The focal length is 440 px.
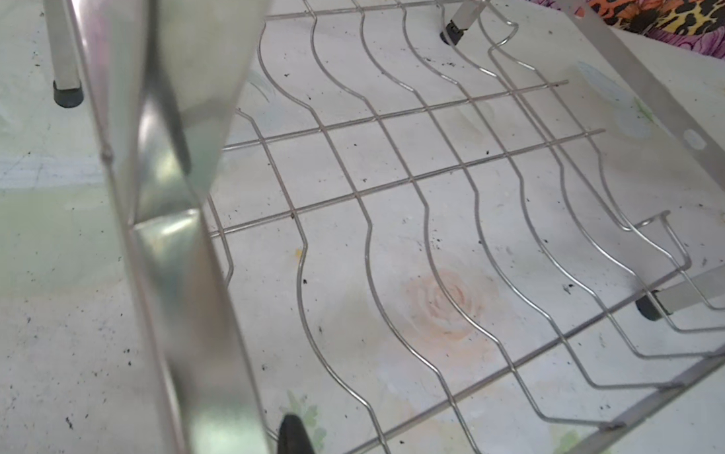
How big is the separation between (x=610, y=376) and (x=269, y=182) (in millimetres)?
216

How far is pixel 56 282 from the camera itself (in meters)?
0.177

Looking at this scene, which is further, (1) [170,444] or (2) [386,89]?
(2) [386,89]

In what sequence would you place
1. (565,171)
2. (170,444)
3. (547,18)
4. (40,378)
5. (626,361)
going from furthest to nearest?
(547,18), (565,171), (626,361), (40,378), (170,444)

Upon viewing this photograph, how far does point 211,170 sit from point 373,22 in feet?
1.117

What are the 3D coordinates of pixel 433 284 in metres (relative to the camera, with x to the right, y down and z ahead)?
(0.035, 0.029, 0.271)

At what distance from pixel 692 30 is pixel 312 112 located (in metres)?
0.494

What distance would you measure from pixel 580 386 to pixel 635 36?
0.402m

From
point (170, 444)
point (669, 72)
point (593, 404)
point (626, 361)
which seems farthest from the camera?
point (669, 72)

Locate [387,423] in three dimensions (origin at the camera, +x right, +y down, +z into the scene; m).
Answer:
(0.008, 0.085, 0.225)

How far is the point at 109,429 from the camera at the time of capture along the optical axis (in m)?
0.166

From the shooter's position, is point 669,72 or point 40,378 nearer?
point 40,378

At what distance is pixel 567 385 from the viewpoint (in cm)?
28.2

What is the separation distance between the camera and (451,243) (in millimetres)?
291

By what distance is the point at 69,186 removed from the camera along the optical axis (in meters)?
0.198

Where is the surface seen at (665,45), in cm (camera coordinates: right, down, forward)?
(30.4, -18.2, 55.7)

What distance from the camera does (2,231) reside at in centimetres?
17.4

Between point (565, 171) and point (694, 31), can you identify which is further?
point (694, 31)

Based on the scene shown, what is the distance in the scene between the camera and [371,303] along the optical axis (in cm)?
24.8

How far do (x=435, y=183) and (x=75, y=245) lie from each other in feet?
0.718

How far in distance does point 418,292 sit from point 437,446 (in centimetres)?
7.0

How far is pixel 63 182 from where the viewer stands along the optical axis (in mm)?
197

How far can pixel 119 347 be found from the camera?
18.0 centimetres
